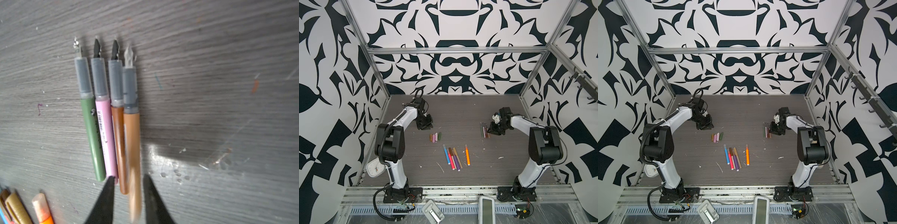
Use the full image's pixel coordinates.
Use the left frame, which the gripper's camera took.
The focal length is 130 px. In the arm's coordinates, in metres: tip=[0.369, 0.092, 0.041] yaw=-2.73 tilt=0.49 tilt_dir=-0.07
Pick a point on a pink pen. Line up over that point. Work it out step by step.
Pink pen: at (106, 138)
Spot straight below the gripper: (137, 168)
Offset right in the picture ≈ -0.027 m
Offset up in the picture ≈ 0.020 m
Picture right, in the arm's axes = (cos(yaw), sin(yaw)) = (cos(-2.73), sin(-2.73)) = (-0.916, -0.400)
Picture up, in the arm's axes = (-sin(yaw), cos(yaw)) = (0.400, -0.916)
Move = offset right × picture right + offset up × picture up = -0.027 × (-0.916, -0.400) + 0.020 × (0.400, -0.916) = (0.033, -0.008) m
New position = tip + move = (0.369, 0.092) + (0.033, -0.008) = (0.402, 0.084) m
Distance to move = √(0.033² + (-0.008)²) = 0.034 m
Lined up before moving (within 0.02 m)? 0.034 ≥ 0.02, so no
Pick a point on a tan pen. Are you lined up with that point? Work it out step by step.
Tan pen: at (131, 134)
Spot straight below the gripper: (137, 168)
Offset right in the picture ≈ -0.004 m
Offset up in the picture ≈ 0.028 m
Picture right, in the arm's axes = (cos(yaw), sin(yaw)) = (cos(-2.73), sin(-2.73)) = (-0.916, -0.400)
Picture up, in the arm's axes = (-sin(yaw), cos(yaw)) = (0.400, -0.916)
Move = offset right × picture right + offset up × picture up = -0.004 × (-0.916, -0.400) + 0.028 × (0.400, -0.916) = (0.015, -0.024) m
New position = tip + move = (0.369, 0.092) + (0.015, -0.024) = (0.384, 0.068) m
Distance to move = √(0.015² + (-0.024)²) = 0.028 m
Lined up (within 0.02 m)? 0.028 ≥ 0.02, so no
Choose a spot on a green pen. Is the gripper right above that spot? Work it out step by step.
Green pen: at (92, 138)
Spot straight below the gripper: (137, 168)
Offset right in the picture ≈ -0.043 m
Offset up in the picture ≈ 0.016 m
Picture right, in the arm's axes = (cos(yaw), sin(yaw)) = (cos(-2.73), sin(-2.73)) = (-0.916, -0.400)
Picture up, in the arm's axes = (-sin(yaw), cos(yaw)) = (0.400, -0.916)
Move = offset right × picture right + offset up × picture up = -0.043 × (-0.916, -0.400) + 0.016 × (0.400, -0.916) = (0.046, 0.003) m
New position = tip + move = (0.369, 0.092) + (0.046, 0.003) = (0.415, 0.095) m
Distance to move = √(0.046² + 0.003²) = 0.046 m
Lined up (within 0.02 m)? 0.046 ≥ 0.02, so no
